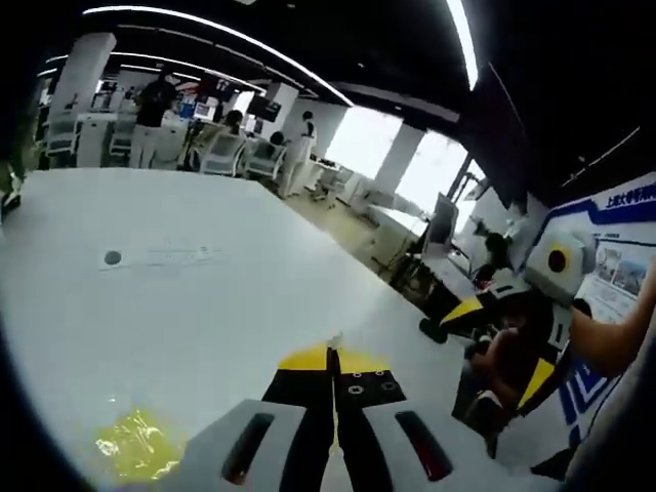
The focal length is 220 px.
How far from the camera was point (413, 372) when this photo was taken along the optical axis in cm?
37.4

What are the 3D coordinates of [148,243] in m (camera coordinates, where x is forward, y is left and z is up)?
(0.330, 0.384, 0.007)

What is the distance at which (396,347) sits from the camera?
427mm

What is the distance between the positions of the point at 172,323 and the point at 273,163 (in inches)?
120.23

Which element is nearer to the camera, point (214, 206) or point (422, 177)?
point (214, 206)

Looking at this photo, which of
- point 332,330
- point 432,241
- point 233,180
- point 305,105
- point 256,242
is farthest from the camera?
point 305,105

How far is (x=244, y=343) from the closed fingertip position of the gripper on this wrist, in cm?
22.5

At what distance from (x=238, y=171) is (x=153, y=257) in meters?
2.877

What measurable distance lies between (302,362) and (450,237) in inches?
38.15

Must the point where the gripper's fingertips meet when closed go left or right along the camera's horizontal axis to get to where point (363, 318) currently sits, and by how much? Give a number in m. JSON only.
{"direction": "right", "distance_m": 0.073}

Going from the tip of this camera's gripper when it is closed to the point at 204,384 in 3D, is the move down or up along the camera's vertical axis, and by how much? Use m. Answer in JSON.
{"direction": "down", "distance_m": 0.121}

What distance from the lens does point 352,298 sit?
1.733 ft

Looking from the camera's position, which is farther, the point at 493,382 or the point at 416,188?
the point at 416,188

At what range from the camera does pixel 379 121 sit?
4592mm

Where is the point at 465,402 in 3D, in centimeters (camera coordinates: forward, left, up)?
(62.1, -57.8, -67.6)

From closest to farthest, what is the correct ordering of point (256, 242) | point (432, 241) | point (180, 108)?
1. point (256, 242)
2. point (432, 241)
3. point (180, 108)

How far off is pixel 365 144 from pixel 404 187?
1.471m

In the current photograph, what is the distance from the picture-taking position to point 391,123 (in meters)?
4.453

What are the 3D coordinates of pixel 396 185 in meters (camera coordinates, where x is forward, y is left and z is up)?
(4.540, -1.407, 1.366)

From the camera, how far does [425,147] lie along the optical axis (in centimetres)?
411.8

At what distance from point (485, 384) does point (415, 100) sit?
4.378 meters

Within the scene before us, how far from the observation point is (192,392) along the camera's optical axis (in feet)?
0.570

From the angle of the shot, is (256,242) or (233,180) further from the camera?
(233,180)

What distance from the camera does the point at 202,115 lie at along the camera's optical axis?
7.502 feet

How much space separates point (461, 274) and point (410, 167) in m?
4.126

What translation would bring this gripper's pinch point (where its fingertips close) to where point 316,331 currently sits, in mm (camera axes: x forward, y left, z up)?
(252, 28, -106)

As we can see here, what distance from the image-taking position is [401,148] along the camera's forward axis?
173.30 inches
